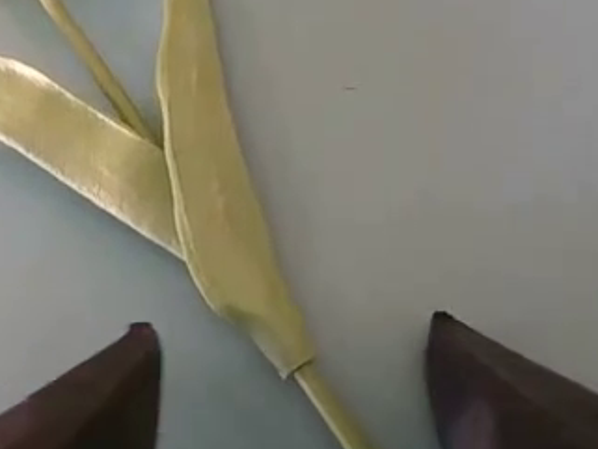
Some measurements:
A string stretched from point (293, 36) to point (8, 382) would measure 10 cm.
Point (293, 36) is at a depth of 14 cm.
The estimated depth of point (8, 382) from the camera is 12 cm.
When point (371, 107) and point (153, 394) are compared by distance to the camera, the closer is point (153, 394).
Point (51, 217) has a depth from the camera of 13 cm.
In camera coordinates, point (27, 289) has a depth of 12 cm.
